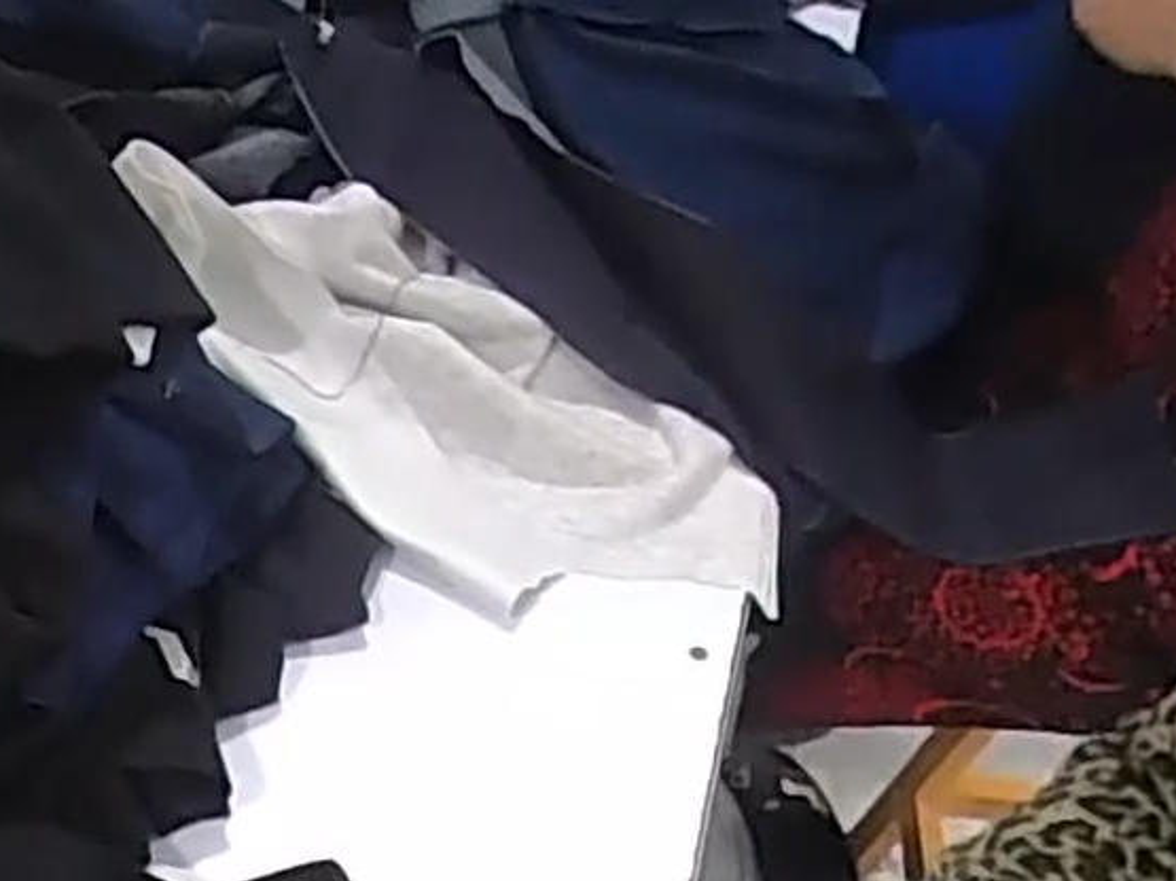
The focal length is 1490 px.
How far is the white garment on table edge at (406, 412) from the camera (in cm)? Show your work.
Opposite edges: (118, 153), (772, 618)
Actual size ≈ 38.9 cm
Size in the image = √((772 - 118)² + (618 - 153)²) = 802 px
Distance from the camera = focal length × actual size / size in the image = 1490 × 38.9 / 802 = 72.3 cm
